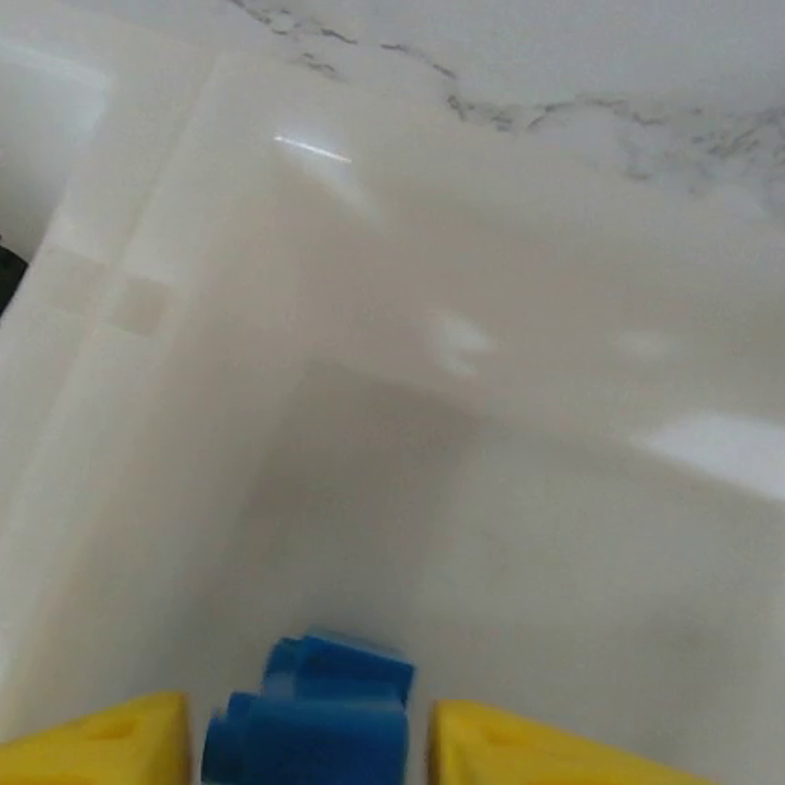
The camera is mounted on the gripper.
How far is it from the fingertips to the blue lego at (309,752)? I need it in millimeters. Leave out the unit. -> 13
